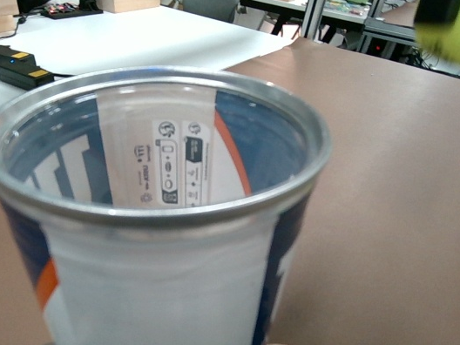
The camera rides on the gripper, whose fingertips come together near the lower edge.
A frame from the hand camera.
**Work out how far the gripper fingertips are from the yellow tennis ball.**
About 0.239 meters.

